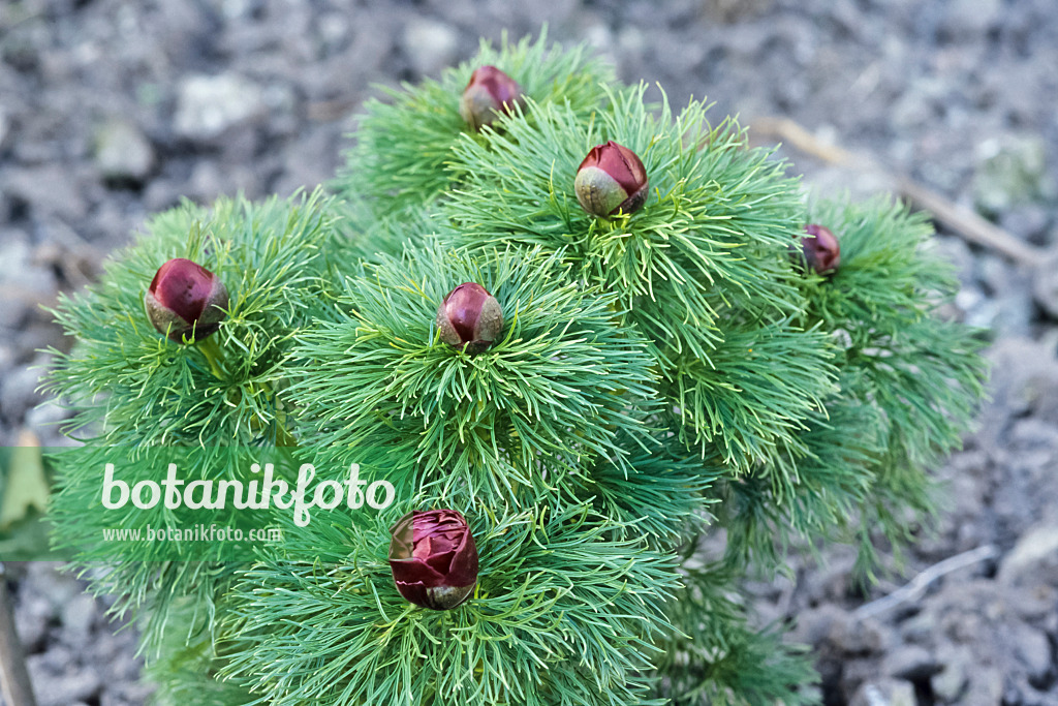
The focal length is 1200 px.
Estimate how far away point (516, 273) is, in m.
0.299
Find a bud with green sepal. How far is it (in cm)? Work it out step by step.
Location: (185, 301)
Edge pixels: (156, 272), (216, 329)
Apparent span = sqrt((216 - 156)^2 + (329 - 272)^2) = 83 px
Physical span ≈ 2.1 cm
Depth = focal length * physical span / apparent span = 1200 * 2.1 / 83 = 30.4 cm
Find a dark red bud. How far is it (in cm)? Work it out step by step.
Location: (434, 559)
Edge pixels: (422, 511), (446, 610)
Apparent span = sqrt((446 - 422)^2 + (610 - 511)^2) = 102 px
Physical span ≈ 2.4 cm
Depth = focal length * physical span / apparent span = 1200 * 2.4 / 102 = 28.2 cm
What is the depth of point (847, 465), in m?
0.334
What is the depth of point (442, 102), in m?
0.365
